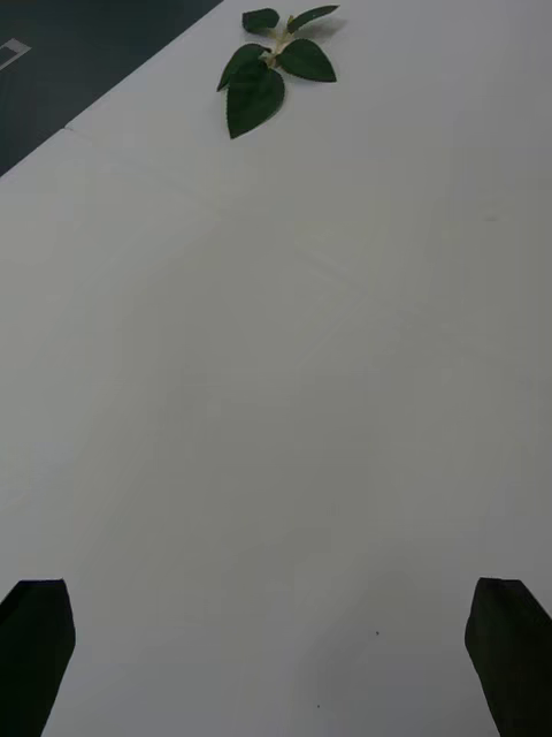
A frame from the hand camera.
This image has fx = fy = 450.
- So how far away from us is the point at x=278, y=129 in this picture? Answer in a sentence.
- The distance between the lens and the point at x=278, y=129 is 0.340 m.
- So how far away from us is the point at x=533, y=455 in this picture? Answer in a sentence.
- The distance between the lens and the point at x=533, y=455 is 0.216 m.
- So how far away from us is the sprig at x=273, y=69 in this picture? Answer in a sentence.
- The distance between the lens and the sprig at x=273, y=69 is 0.365 m.
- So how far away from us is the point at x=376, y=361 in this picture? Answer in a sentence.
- The distance between the lens and the point at x=376, y=361 is 0.248 m.
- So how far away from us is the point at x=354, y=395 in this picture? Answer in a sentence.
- The distance between the lens and the point at x=354, y=395 is 0.241 m.
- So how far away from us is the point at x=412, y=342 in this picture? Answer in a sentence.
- The distance between the lens and the point at x=412, y=342 is 0.250 m.
